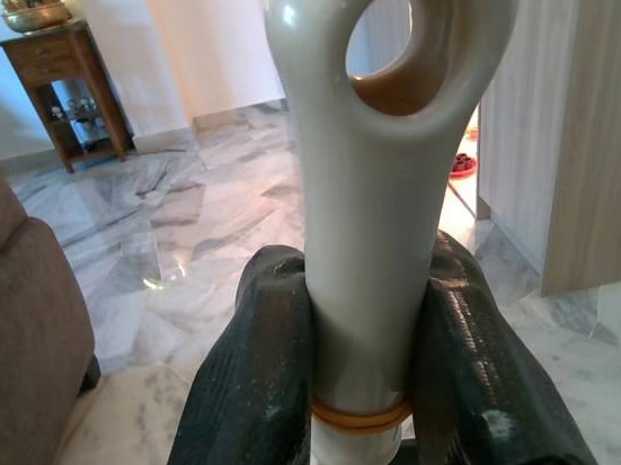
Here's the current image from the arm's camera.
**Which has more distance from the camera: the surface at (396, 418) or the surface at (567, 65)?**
surface at (567, 65)

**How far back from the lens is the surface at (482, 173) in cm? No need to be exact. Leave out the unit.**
133

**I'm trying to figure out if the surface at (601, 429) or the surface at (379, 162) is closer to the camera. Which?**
surface at (379, 162)

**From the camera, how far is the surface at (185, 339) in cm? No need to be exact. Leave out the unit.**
123

